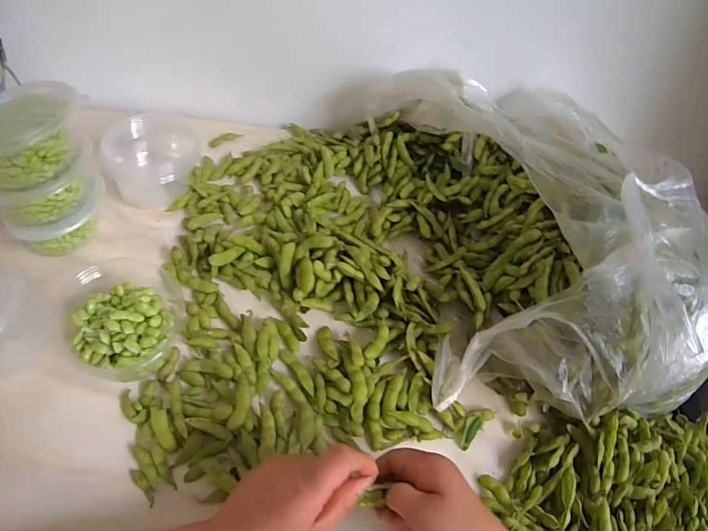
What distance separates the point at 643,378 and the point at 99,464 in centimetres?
46.4

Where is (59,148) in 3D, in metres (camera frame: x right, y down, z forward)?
(-0.240, -0.097, 0.316)

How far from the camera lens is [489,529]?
0.884ft

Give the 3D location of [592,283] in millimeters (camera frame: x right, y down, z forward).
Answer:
(198, 16, 343)

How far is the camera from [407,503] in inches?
11.17

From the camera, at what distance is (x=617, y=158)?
55.5 centimetres

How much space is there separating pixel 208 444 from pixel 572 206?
0.44 m

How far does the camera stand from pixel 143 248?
47.4cm

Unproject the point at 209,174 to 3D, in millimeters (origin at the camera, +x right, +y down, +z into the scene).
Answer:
(-180, -115, 554)

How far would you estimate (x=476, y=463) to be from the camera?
0.39m

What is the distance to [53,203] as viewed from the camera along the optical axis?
0.35 meters

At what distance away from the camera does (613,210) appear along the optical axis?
0.42 metres

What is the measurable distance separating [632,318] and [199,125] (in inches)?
23.87

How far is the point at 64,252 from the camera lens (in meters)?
0.41

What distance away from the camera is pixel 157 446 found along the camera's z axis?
326mm
